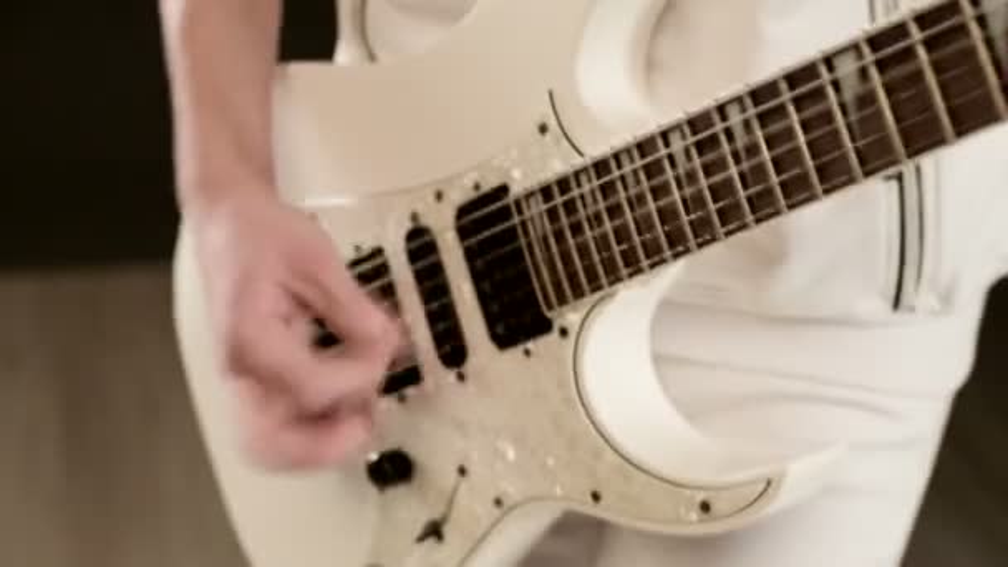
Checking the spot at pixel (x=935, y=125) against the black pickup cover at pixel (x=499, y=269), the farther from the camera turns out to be the black pickup cover at pixel (x=499, y=269).
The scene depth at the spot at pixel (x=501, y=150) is 1.06 meters.
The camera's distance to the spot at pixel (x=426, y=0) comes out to 1.15 meters.
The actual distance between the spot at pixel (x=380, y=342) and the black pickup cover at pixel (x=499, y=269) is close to 0.09 meters.
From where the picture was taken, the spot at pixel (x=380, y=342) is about 1.00 meters away.
